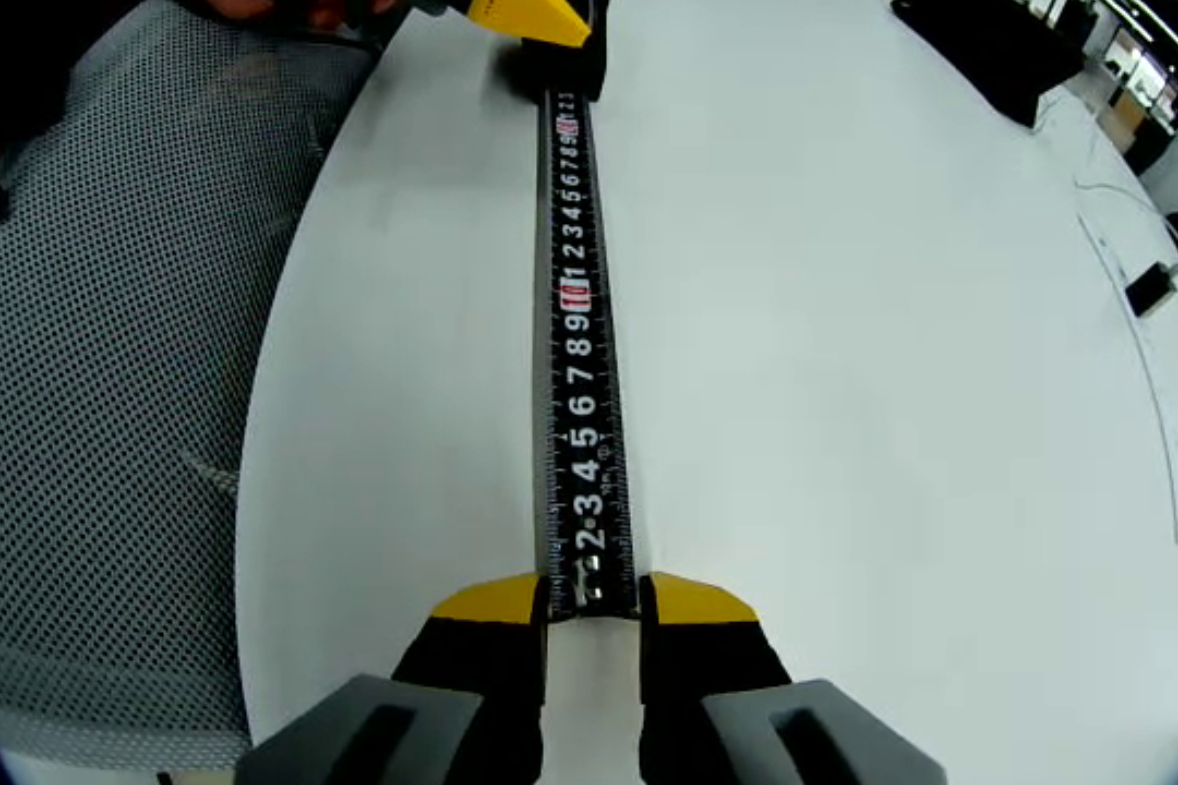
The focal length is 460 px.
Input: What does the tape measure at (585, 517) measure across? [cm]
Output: 2.3 centimetres
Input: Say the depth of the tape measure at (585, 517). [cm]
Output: The depth is 12.5 centimetres.
